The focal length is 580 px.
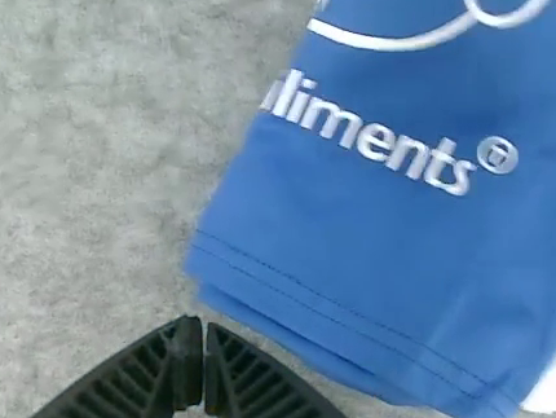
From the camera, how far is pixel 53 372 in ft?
0.854

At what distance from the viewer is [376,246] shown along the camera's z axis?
224 millimetres

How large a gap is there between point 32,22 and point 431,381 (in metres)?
0.217

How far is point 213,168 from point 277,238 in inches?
2.17

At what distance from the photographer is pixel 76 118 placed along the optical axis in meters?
0.253

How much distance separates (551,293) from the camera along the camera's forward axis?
0.222 metres

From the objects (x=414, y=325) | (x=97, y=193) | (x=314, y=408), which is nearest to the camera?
(x=314, y=408)

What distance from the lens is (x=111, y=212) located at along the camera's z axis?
25.8 cm

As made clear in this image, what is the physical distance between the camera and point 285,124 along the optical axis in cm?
23.3

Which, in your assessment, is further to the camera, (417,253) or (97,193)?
(97,193)

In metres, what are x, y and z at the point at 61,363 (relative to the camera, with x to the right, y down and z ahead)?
(-0.100, 0.071, 0.261)

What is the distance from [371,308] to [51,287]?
0.143m

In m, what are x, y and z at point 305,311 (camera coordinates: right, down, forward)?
(0.011, 0.039, 0.220)

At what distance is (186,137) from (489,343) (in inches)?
5.88

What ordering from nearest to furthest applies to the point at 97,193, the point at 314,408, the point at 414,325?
1. the point at 314,408
2. the point at 414,325
3. the point at 97,193

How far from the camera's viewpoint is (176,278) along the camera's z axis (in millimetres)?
264

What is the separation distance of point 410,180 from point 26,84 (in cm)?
16.6

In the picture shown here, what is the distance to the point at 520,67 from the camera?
217 mm

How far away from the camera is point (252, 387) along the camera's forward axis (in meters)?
0.107

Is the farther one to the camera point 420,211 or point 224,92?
point 224,92

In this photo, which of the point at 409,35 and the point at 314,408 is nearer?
the point at 314,408

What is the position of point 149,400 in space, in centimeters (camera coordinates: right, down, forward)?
(-2.3, 3.5, 10.3)

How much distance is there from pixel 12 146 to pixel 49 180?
21 millimetres
